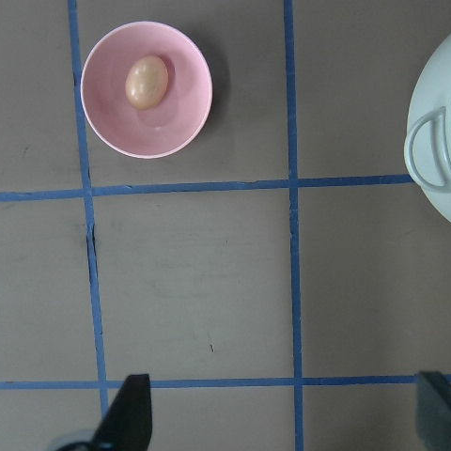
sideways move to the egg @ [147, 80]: left 11.7 centimeters
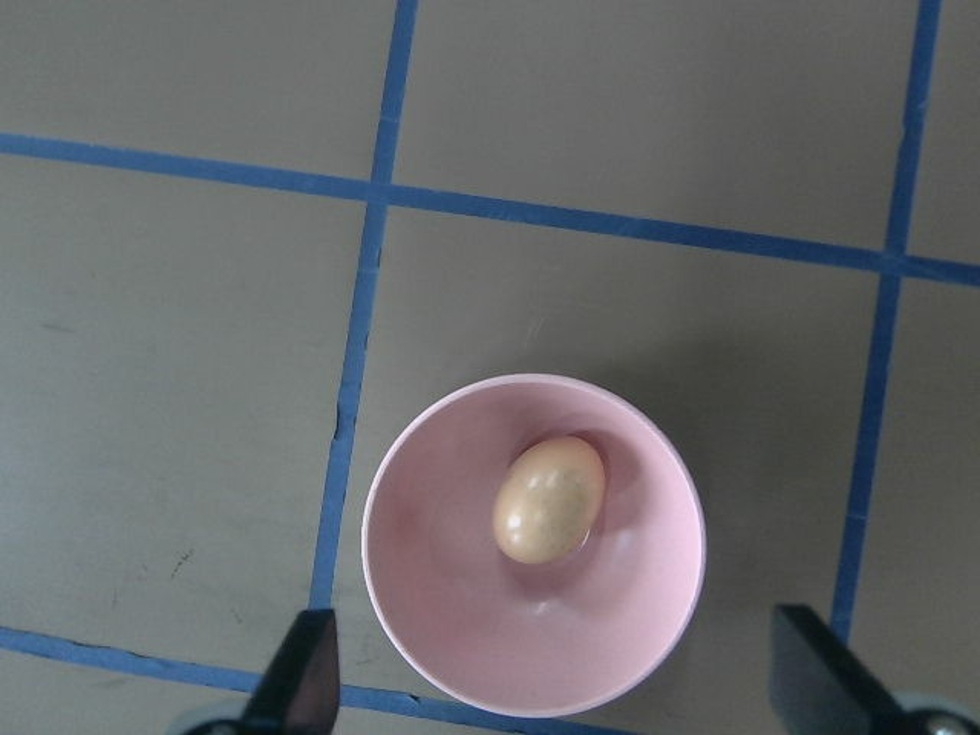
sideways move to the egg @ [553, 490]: right 1.2 centimeters
